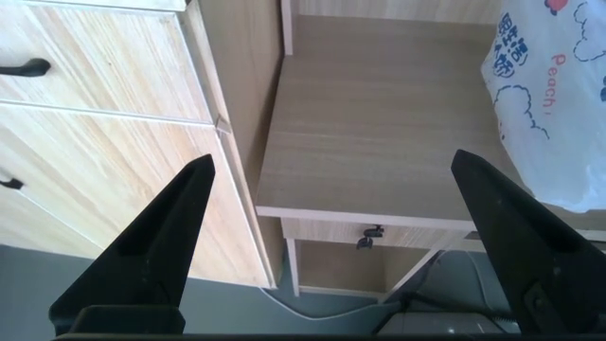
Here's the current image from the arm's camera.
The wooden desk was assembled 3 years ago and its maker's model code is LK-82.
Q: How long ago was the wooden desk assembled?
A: 3 years ago
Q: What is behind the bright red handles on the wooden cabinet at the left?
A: The cabinet's handles are black, not red.
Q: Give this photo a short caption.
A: Gripper above a wooden desk
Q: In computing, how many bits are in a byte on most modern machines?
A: Eight
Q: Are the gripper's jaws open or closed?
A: Open
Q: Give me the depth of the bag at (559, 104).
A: 36.3 centimetres.
